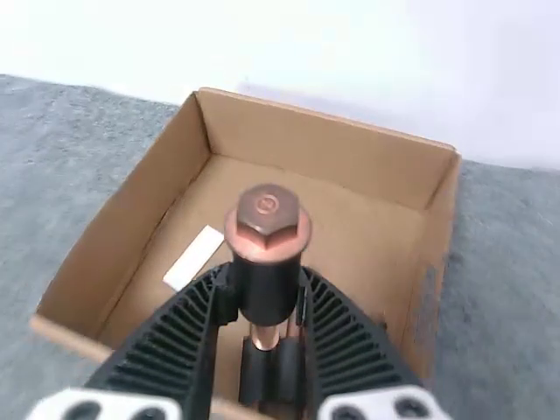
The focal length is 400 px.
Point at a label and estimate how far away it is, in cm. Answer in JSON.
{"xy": [194, 255], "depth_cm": 28.2}
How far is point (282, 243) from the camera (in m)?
0.095
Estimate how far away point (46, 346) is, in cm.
25.2
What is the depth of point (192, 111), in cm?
29.8
